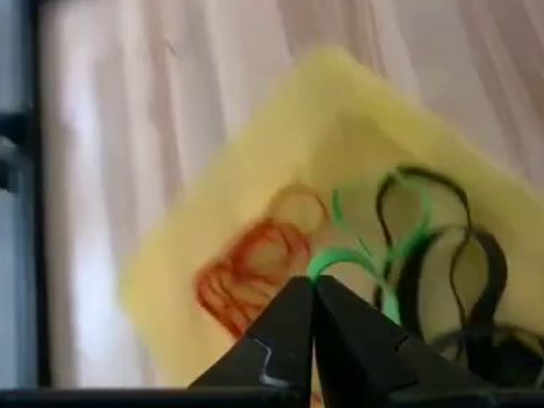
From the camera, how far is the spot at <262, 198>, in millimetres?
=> The depth is 307mm.
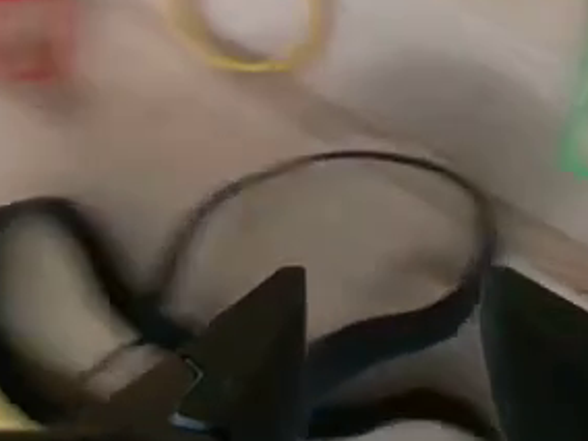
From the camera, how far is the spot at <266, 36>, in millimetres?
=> The depth is 157mm.
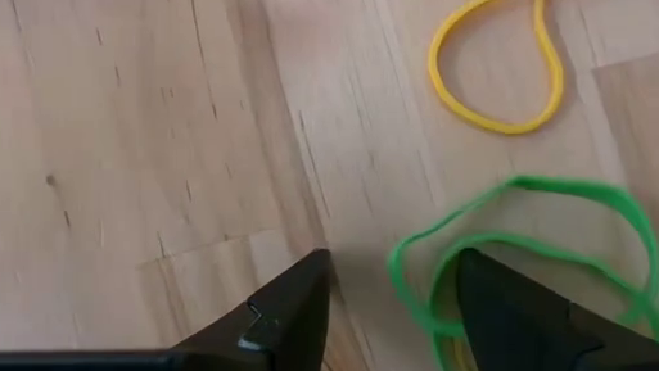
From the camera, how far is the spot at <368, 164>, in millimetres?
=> The depth is 113mm.
